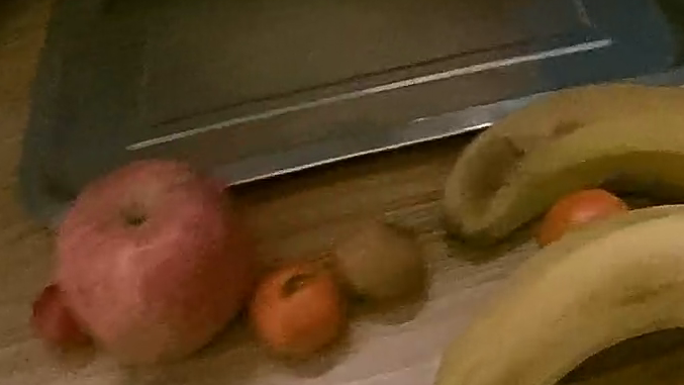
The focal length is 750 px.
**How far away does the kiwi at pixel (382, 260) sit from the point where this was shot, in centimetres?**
23.1 centimetres from the camera.

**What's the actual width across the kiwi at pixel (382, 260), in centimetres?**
Close to 2.9 centimetres.

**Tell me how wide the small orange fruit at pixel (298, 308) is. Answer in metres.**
Around 0.032 metres across.

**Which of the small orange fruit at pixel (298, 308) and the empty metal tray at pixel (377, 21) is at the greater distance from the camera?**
The farther one is the empty metal tray.

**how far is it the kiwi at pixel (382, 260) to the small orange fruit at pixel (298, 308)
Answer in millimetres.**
I'd say 30 millimetres.

